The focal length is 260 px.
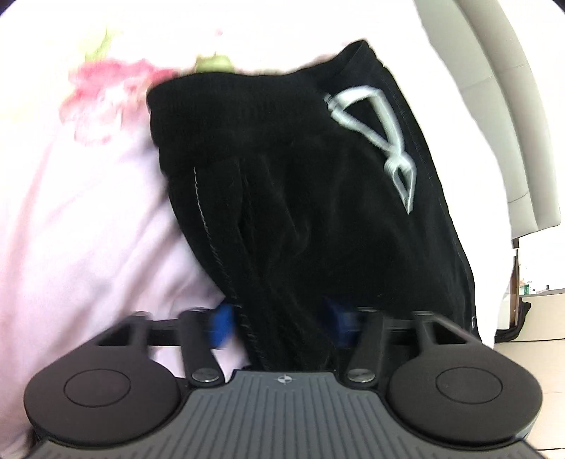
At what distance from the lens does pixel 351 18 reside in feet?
0.868

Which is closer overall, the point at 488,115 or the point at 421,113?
the point at 421,113

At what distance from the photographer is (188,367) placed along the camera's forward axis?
63mm

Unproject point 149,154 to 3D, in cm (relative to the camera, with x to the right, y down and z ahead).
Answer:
(-6.2, -3.8, 11.0)

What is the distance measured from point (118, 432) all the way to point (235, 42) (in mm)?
215

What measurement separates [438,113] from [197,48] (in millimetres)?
506

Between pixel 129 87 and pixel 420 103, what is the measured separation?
0.448 metres

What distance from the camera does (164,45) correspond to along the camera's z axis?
0.116 metres

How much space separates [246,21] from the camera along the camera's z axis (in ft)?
0.520

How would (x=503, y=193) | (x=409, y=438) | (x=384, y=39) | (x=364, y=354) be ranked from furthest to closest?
(x=503, y=193), (x=384, y=39), (x=364, y=354), (x=409, y=438)

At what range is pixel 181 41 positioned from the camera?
0.123 meters

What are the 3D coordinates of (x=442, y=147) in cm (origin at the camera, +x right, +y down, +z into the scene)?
(30.8, -16.7, 41.9)

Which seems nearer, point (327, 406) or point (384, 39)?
point (327, 406)

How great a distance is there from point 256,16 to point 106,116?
0.156 meters

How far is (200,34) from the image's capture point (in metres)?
0.132

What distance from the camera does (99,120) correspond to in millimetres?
96

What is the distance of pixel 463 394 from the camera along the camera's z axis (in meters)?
0.044
